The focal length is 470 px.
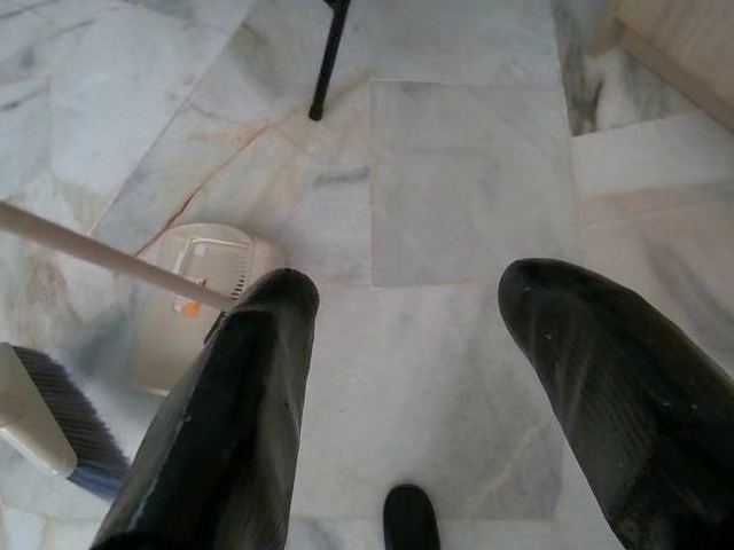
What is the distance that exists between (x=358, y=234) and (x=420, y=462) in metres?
0.36

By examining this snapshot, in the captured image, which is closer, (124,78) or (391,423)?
(391,423)

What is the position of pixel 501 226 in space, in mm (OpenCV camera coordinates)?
(211, -67, 730)

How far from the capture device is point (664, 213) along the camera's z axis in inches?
27.87

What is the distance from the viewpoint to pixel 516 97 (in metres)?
0.79

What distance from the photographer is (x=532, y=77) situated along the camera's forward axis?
0.80 m

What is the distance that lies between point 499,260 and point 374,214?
21.2 centimetres

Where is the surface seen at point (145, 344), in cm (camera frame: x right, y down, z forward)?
(-36.2, 12.3, 75.3)

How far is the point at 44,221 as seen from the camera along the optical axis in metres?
0.32

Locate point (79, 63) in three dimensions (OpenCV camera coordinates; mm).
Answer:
(-586, -419, 944)

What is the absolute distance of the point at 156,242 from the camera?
809 millimetres

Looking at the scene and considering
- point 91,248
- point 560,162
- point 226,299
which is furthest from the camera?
point 560,162

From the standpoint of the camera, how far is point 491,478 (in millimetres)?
639

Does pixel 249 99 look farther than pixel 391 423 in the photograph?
Yes

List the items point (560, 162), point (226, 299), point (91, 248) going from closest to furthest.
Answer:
1. point (91, 248)
2. point (226, 299)
3. point (560, 162)

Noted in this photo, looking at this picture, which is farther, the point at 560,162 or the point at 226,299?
the point at 560,162

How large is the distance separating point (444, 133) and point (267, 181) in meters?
0.32

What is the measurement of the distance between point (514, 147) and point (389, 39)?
31.6 cm

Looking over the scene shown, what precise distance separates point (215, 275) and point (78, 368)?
10.97 inches

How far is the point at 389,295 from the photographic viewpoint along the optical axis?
2.380 feet

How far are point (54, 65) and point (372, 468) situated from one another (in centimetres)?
100.0

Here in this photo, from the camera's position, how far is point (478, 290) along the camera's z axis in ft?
2.32

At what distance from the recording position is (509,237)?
28.48 inches
